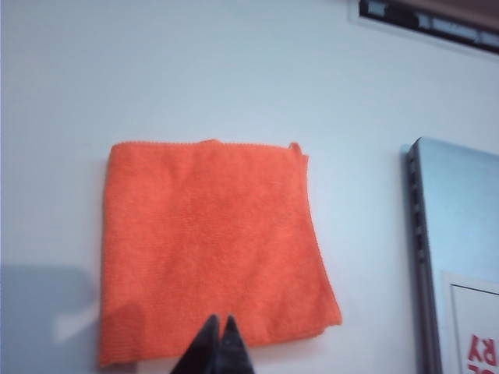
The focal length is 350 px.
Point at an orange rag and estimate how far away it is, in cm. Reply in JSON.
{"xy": [208, 229], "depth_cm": 25.0}
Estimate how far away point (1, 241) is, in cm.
23.9
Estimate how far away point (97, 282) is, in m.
0.239
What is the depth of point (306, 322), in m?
0.227
